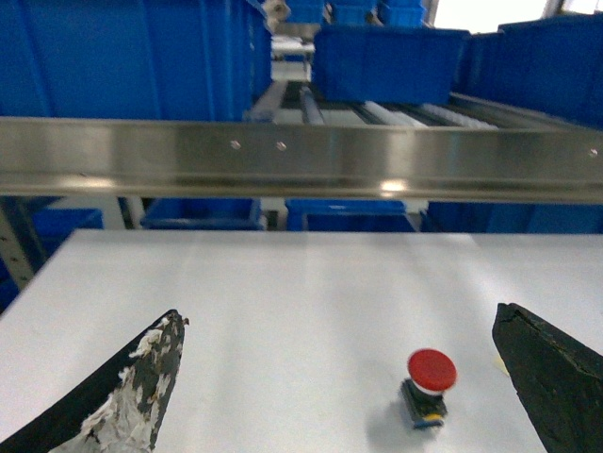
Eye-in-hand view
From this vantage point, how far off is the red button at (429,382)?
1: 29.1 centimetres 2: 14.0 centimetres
1

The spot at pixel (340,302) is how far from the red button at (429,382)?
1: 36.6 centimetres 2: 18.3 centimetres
2

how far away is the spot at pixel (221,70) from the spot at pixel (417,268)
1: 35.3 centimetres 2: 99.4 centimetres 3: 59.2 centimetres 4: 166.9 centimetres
1

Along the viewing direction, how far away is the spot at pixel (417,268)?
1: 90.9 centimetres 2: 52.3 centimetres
2

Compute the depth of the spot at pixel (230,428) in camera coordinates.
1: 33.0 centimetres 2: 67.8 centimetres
1

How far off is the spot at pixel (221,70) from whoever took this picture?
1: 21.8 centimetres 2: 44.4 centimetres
2

